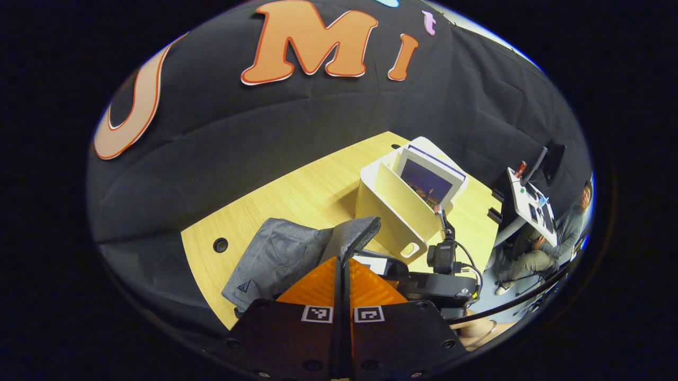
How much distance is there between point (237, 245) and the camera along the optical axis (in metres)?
0.427

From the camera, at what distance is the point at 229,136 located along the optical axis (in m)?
0.346

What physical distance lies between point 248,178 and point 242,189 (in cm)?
5.5

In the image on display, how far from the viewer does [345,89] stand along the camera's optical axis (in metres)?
0.470

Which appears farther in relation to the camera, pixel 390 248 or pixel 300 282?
pixel 390 248

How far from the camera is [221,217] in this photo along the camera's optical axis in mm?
490

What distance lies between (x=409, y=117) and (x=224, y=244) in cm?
126.0

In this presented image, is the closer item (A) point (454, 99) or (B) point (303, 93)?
(B) point (303, 93)

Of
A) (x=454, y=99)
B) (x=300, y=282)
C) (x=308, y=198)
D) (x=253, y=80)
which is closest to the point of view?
(x=300, y=282)

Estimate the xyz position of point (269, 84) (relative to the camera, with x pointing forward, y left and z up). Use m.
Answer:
(0.301, 0.167, 0.294)

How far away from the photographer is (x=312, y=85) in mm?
385

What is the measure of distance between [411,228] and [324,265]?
26.6 cm

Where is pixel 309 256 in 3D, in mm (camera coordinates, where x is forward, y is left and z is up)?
(395, 75, -180)

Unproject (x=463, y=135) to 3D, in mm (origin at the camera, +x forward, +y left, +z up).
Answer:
(955, -936, 497)

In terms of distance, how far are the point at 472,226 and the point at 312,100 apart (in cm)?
75.1

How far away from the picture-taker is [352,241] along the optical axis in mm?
161

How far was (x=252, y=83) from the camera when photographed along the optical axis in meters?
0.267

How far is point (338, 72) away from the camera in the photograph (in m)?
0.384

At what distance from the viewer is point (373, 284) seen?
98mm

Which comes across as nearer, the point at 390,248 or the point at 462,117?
the point at 390,248

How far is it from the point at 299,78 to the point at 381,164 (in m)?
0.345

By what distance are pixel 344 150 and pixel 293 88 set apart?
0.454m

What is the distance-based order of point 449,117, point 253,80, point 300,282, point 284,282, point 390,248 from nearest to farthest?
point 300,282 → point 253,80 → point 284,282 → point 390,248 → point 449,117
